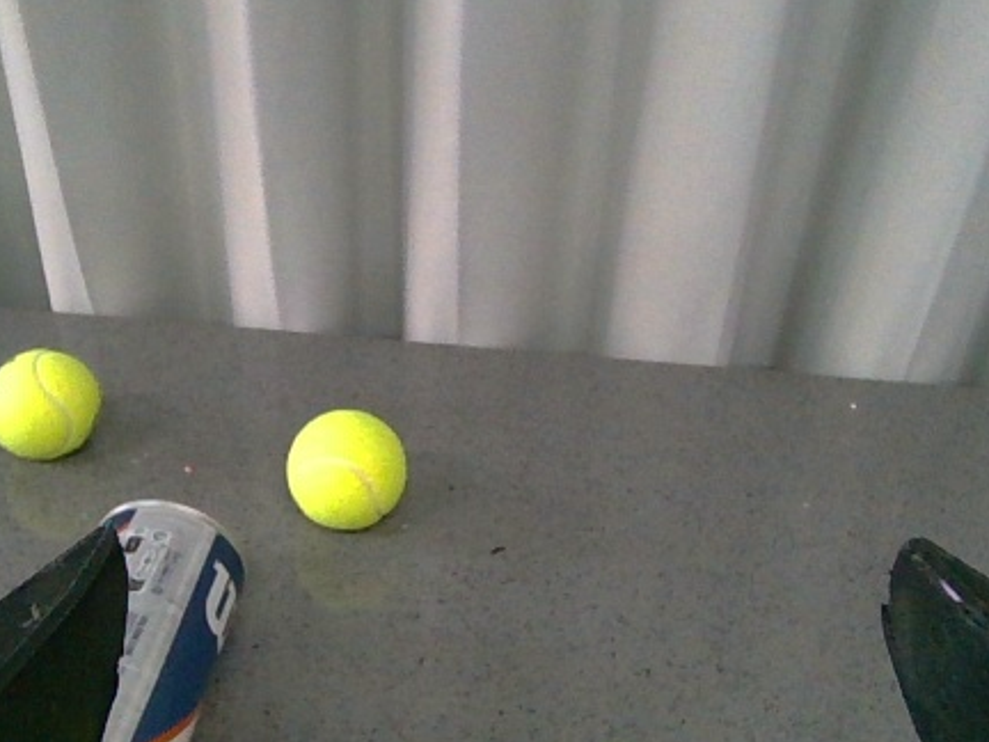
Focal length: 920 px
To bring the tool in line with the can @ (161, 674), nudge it left.
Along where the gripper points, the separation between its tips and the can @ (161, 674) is 18cm.
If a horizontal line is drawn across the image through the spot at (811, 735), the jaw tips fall above it.
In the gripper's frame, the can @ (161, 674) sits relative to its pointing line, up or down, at 23cm down.
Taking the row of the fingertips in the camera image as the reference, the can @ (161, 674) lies below it.
